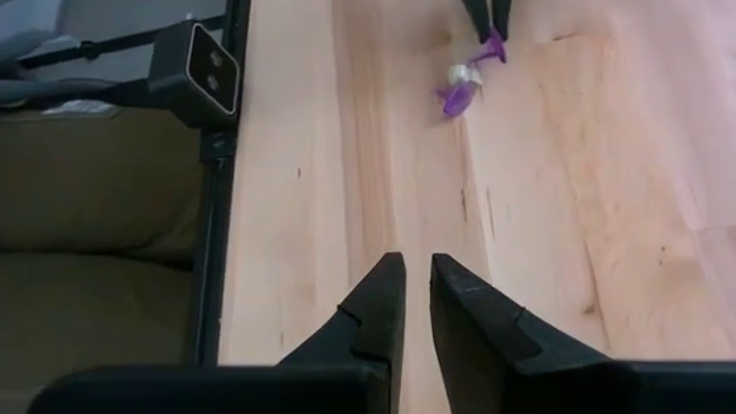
Are the camera and the trinket at (463, 82) separated by more than 56 centimetres?
1) No
2) Yes
Answer:
1) No
Camera-to-point at (432, 122) range?
1) 24 centimetres
2) 9 centimetres
3) 14 centimetres
Answer:
1) 24 centimetres
Camera-to-point at (245, 216) range?
1) 49 centimetres
2) 25 centimetres
3) 98 centimetres
4) 193 centimetres
Answer:
2) 25 centimetres
